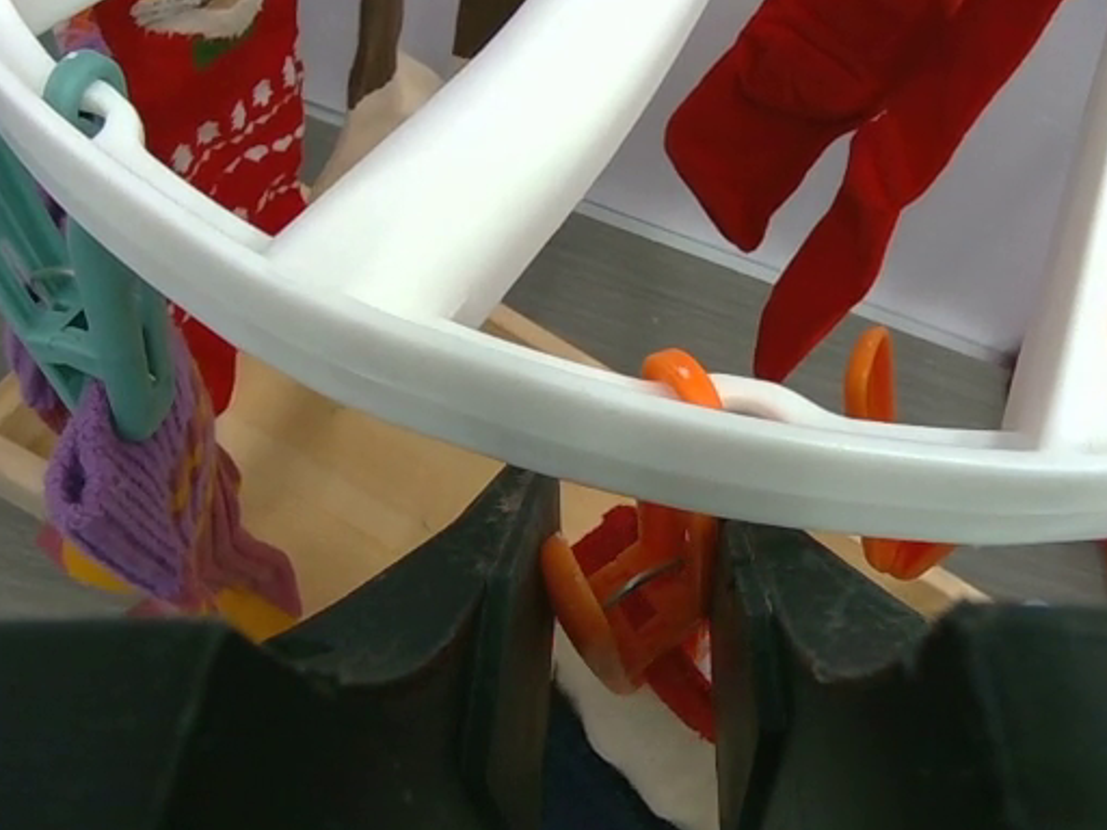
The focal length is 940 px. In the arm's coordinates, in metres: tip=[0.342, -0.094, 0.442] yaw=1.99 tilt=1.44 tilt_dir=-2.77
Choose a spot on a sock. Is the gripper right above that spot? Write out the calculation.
Sock: pixel (798, 85)
Where the gripper would land: (341, 799)
Gap right in the picture ≈ 0.112 m
Gap up in the picture ≈ 0.240 m
Picture right, in the arm's axes = (cos(yaw), sin(yaw)) = (cos(1.99), sin(1.99)) = (-0.407, 0.913)
Picture up, in the arm's axes = (-sin(yaw), cos(yaw)) = (-0.913, -0.407)
Move = gap right * picture right + gap up * picture up = 0.112 * (-0.407, 0.913) + 0.240 * (-0.913, -0.407) = (-0.265, 0.005) m
Target = tip + move = (0.342, -0.094) + (-0.265, 0.005) = (0.077, -0.089) m
Length of the move = sqrt((-0.265)^2 + 0.005^2) = 0.265 m
Lined up (within 0.02 m)? 0.265 >= 0.02, so no
